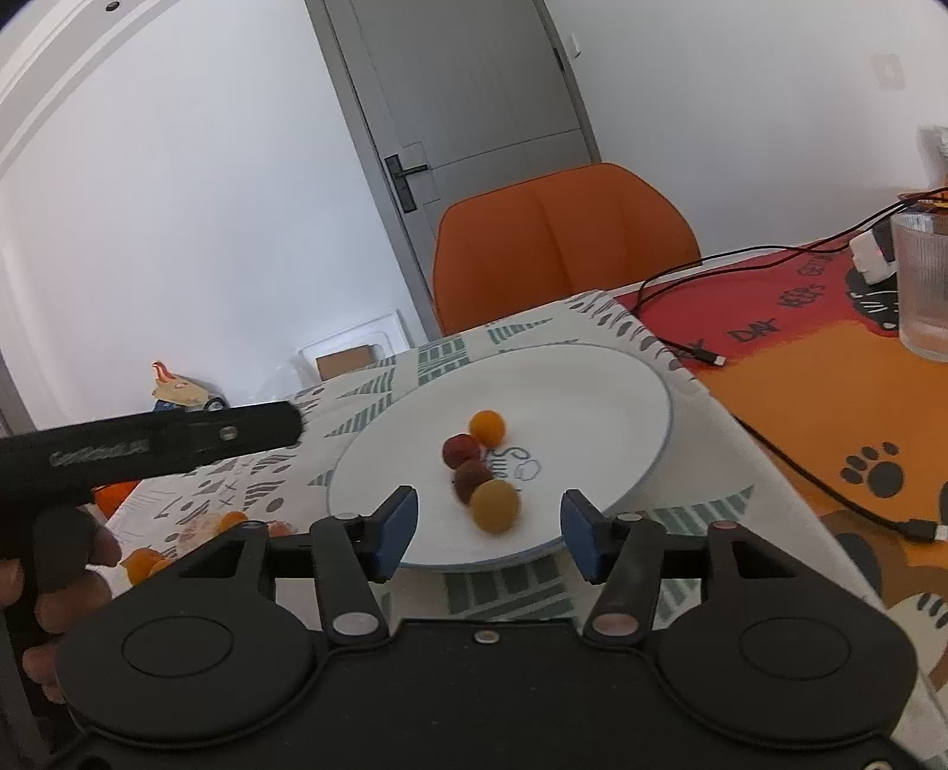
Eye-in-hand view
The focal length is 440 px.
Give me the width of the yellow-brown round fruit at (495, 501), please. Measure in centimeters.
2.5 cm
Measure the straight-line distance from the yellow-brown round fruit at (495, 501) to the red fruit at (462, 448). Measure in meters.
0.061 m
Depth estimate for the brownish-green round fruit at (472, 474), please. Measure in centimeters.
24.8 cm
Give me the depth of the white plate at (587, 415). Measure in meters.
0.276 m
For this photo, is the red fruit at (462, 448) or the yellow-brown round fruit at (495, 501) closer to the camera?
the yellow-brown round fruit
